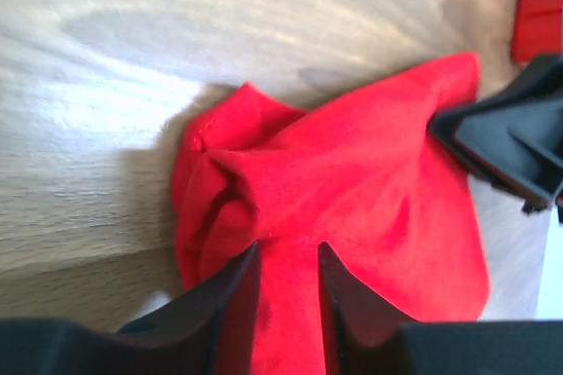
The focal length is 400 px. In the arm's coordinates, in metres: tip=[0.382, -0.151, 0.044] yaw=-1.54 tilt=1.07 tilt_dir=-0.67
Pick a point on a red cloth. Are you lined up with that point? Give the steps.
Red cloth: at (352, 174)
Spot straight below the gripper: (267, 246)
Offset right in the image ≈ 0.049 m
Offset up in the image ≈ 0.026 m
Image right, in the arm's axes = (cos(yaw), sin(yaw)) = (cos(-1.54), sin(-1.54)) = (0.031, -1.000)
Image up, in the arm's axes = (-sin(yaw), cos(yaw)) = (1.000, 0.031)
Move = offset right × image right + offset up × image up = 0.049 × (0.031, -1.000) + 0.026 × (1.000, 0.031) = (0.028, -0.048) m
Target = tip + move = (0.382, -0.151) + (0.028, -0.048) = (0.410, -0.199) m
Length of the move = √(0.028² + (-0.048)²) = 0.056 m
Lined up (within 0.02 m)? 0.056 ≥ 0.02, so no
